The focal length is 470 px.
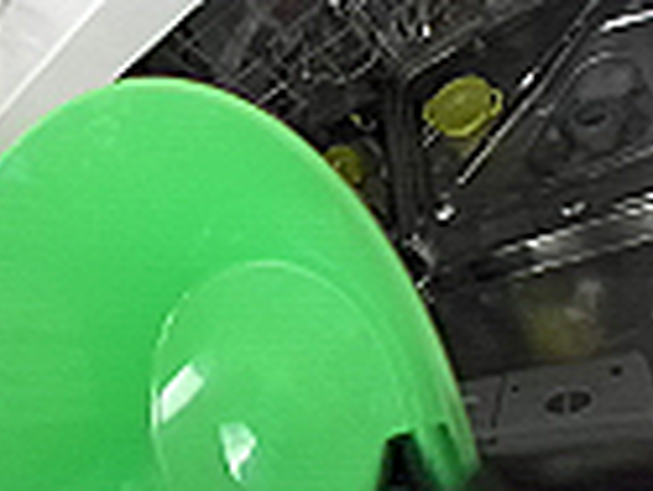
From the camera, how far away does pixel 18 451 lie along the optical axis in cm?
18.6

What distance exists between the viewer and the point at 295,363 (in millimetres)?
169

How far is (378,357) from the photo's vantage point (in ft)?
0.468

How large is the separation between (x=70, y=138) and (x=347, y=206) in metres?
0.110

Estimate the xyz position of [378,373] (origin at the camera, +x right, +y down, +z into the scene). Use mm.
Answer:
(16, 39, 143)

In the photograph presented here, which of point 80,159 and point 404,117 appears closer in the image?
point 80,159

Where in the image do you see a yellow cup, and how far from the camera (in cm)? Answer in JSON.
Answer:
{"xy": [462, 107], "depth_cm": 70.6}

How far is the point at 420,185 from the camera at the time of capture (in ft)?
2.253

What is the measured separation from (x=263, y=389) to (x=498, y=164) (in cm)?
56.0

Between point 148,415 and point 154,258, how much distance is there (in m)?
0.067

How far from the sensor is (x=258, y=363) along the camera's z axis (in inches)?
7.03

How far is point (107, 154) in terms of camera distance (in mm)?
164

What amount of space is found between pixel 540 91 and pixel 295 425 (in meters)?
0.630

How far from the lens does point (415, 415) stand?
0.358ft

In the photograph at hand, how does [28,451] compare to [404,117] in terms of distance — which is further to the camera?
[404,117]

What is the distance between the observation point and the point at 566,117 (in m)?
0.608

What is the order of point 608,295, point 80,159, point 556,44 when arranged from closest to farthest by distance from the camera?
point 80,159 → point 608,295 → point 556,44

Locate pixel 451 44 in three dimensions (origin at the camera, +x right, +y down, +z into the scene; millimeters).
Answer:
(205, -328, 758)
